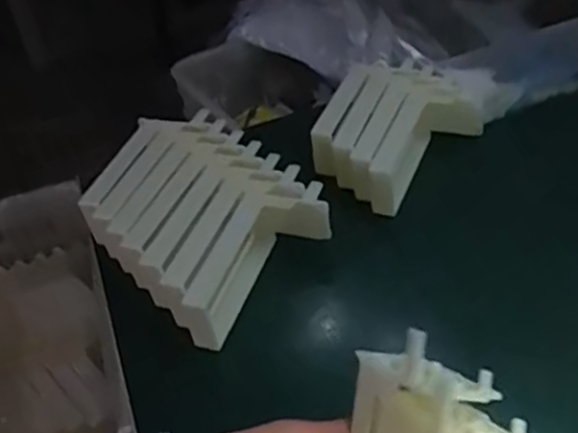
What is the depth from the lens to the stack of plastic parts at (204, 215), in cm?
57.0
